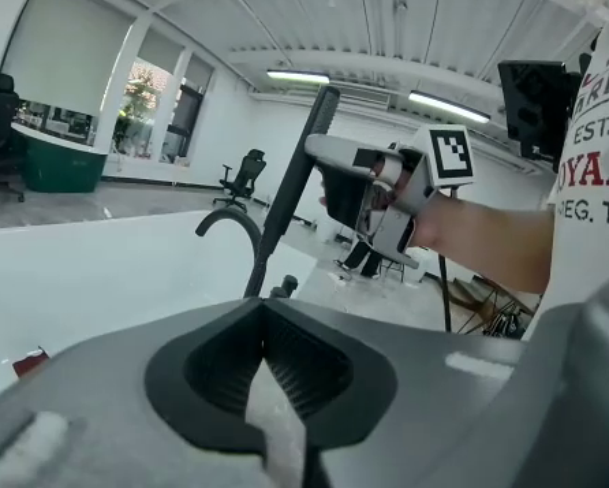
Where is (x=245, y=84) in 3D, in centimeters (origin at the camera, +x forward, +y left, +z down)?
(351.9, 118.5, -351.1)

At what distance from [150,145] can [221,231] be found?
9.273 ft

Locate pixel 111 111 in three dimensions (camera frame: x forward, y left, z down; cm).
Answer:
(160.7, 257.6, -171.1)

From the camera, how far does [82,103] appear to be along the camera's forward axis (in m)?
1.264

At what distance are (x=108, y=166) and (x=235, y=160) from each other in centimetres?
287.5

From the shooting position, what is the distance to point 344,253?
11.312 feet

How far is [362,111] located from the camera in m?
3.213

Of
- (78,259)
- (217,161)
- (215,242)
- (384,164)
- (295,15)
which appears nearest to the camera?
(384,164)

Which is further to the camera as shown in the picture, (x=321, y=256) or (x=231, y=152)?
(x=231, y=152)

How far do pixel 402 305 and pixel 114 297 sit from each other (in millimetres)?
2607

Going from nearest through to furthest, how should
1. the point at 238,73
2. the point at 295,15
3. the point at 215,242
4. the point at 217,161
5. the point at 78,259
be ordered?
the point at 78,259
the point at 215,242
the point at 295,15
the point at 238,73
the point at 217,161

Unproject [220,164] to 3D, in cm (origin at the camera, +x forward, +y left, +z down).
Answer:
(405.4, 184.2, -174.2)

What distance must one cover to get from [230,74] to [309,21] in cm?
232.6

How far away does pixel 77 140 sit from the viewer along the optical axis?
150.6 cm

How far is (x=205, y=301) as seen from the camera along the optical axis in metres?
1.080

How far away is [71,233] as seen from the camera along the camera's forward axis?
421mm

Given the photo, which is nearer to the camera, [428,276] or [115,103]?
[115,103]

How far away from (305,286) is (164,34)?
13.253 ft

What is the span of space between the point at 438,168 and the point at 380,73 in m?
3.430

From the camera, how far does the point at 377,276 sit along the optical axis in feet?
9.721

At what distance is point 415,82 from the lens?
7.714ft

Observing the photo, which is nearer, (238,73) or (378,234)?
(378,234)

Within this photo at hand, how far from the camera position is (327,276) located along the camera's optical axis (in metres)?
2.398
